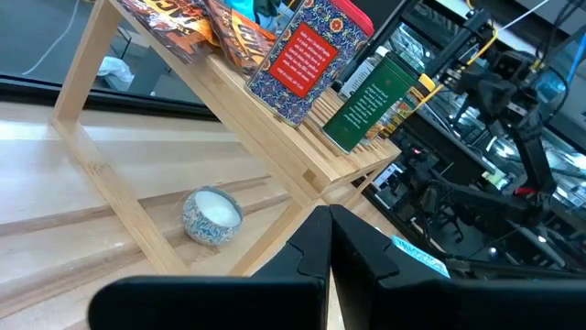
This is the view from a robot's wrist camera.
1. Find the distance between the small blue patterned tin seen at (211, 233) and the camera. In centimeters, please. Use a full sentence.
Looking through the camera, the small blue patterned tin seen at (211, 233) is about 29.2 cm away.
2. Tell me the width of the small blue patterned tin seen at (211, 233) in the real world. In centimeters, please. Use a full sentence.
To grasp the small blue patterned tin seen at (211, 233), the gripper must open about 6.3 cm.
